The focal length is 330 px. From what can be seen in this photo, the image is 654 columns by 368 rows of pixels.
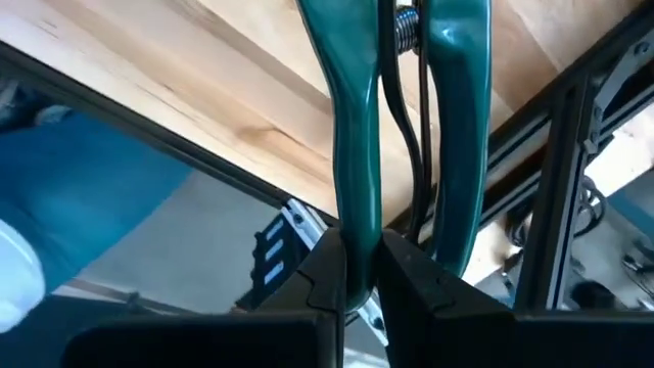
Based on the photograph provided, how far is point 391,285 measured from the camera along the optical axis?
83 mm

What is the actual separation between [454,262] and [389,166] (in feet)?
0.657

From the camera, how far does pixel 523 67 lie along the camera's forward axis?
0.864 feet

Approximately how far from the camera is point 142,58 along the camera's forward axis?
0.725ft

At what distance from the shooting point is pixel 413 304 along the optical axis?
6.9 centimetres

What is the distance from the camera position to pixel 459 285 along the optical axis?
0.068 metres

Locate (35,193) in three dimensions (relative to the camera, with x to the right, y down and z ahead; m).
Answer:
(-0.392, 0.013, 0.430)

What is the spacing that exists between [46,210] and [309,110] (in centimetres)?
41.5

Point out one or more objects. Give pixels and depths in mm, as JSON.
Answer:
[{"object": "pruners", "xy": [353, 123], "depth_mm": 86}]

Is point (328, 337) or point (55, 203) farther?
point (55, 203)

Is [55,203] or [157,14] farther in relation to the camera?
[55,203]

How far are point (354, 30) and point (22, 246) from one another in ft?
1.700

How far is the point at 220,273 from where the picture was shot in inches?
63.75

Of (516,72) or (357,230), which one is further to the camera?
(516,72)

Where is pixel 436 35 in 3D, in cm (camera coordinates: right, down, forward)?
(2.7, -3.9, 8.7)

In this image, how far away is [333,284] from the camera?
0.068 metres

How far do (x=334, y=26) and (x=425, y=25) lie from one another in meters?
0.025

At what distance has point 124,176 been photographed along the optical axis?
48.8 cm
